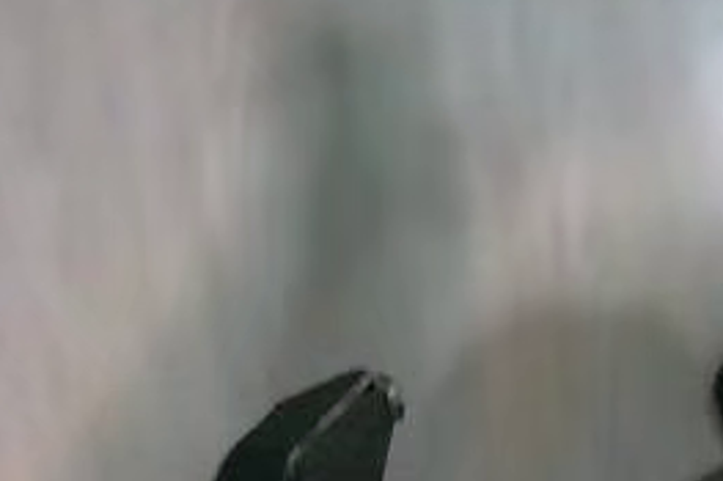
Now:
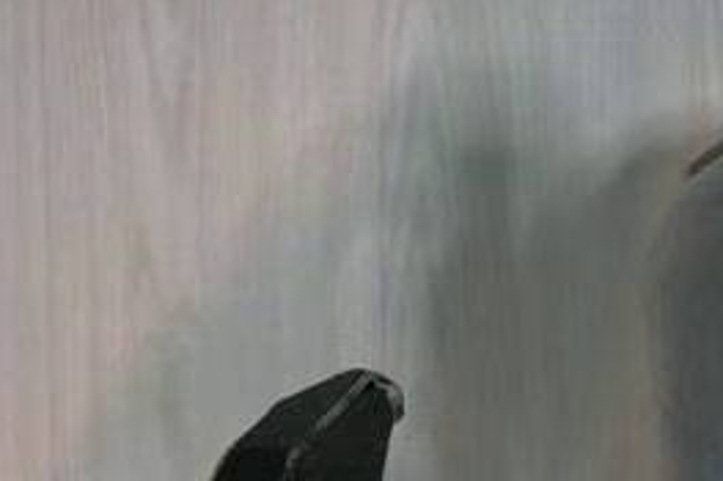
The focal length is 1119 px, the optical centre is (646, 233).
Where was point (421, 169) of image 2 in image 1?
[283, 270]
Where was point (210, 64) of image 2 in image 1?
[86, 208]
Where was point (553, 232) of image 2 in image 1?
[399, 305]
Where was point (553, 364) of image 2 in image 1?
[417, 408]
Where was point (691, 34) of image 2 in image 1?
[483, 134]
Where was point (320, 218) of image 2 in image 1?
[205, 321]
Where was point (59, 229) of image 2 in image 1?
out of view
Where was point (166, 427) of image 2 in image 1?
out of view
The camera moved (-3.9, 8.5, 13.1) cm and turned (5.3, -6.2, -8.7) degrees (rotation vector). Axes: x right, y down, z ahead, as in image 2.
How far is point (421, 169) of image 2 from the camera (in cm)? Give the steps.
Match in image 1: (283, 270)
Lens distortion: small
Without the rotation = (283, 270) rotated by (-5.3, 6.2, 8.7) degrees = (402, 326)
Shift in y = 326 - 169 = 157 px
Pixels from centre = 326 - 233 = 93 px
Depth = (focal length * move down - pixels from centre * move ahead) / shift = (1119 * 8.5 - 93 * 13.1) / 157 = (9511.5 - 1218.3) / 157 = 8293.2 / 157 = 52.8 cm
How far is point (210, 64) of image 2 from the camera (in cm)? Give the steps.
Match in image 1: (86, 208)
Lens distortion: small
Without the rotation = (86, 208) rotated by (-5.3, 6.2, 8.7) degrees = (232, 238)
Shift in y = 238 - 64 = 174 px
Pixels from centre = 238 - 233 = 5 px
Depth = (focal length * move down - pixels from centre * move ahead) / shift = (1119 * 8.5 - 5 * 13.1) / 174 = (9511.5 - 65.5) / 174 = 9446 / 174 = 54.3 cm
